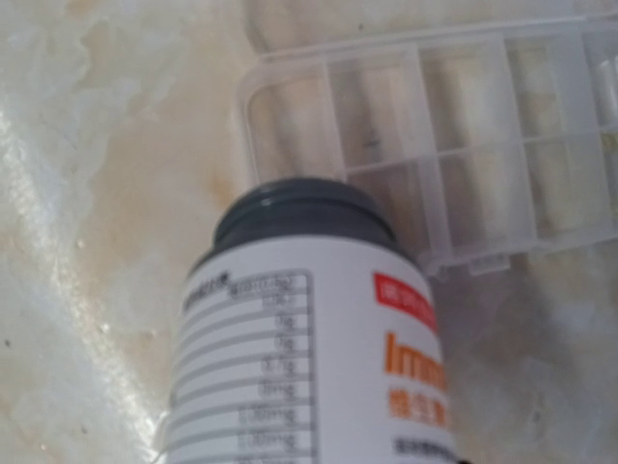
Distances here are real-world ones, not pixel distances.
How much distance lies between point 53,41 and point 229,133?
0.221ft

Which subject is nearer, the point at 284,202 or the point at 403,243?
the point at 284,202

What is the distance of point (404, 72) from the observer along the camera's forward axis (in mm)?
148

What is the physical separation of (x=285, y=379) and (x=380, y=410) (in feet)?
0.045

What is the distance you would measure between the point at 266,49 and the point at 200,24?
0.022 metres

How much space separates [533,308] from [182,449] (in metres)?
0.127

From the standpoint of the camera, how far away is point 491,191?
5.93 inches

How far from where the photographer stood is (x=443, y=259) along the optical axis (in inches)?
5.97

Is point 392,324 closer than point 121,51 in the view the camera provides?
Yes

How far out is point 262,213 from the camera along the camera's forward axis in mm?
92

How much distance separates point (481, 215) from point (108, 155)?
119 millimetres

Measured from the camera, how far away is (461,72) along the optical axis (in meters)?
0.148

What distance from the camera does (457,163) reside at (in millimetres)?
150

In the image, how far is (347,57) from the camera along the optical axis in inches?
5.78

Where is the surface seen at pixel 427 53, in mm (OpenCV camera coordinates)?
(39, -56, 147)

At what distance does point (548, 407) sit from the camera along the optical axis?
156 millimetres

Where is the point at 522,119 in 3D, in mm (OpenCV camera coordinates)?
(71, -37, 149)

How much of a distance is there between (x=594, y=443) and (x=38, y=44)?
239 millimetres

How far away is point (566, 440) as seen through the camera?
0.157 meters

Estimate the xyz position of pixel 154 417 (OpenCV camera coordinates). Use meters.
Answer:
(-0.049, 0.061, 0.153)
